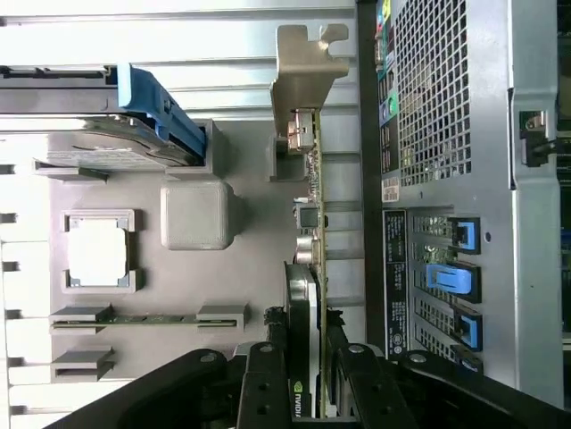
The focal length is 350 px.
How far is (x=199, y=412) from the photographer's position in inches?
3.69

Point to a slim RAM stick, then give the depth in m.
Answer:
[133,317], 0.274 m

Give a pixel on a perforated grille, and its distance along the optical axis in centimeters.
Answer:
(427, 107), 18.9 centimeters

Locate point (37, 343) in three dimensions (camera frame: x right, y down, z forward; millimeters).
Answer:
(-207, 104, 291)

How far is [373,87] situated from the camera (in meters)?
0.27

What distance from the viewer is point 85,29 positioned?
286mm

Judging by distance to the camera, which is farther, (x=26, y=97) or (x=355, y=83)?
(x=355, y=83)

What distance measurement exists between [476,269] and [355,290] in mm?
155

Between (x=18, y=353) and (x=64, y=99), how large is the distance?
263mm

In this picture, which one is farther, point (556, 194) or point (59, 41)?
point (59, 41)

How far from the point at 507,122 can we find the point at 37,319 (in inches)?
13.81

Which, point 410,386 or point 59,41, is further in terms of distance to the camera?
point 59,41

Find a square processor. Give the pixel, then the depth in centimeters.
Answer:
[97, 251], 26.6 centimeters

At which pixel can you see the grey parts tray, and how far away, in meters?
[178,278], 0.284 meters

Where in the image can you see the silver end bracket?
[304,71]

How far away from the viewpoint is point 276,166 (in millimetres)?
245

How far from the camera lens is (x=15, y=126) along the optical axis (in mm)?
137

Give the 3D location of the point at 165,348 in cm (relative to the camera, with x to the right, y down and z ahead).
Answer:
(-9.7, 10.5, 28.4)

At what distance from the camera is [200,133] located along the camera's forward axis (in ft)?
0.76

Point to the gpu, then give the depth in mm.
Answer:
(304, 295), 137 mm

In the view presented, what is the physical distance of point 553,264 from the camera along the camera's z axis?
0.12m

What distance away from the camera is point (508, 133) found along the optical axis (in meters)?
0.12

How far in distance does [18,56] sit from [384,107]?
0.981 feet
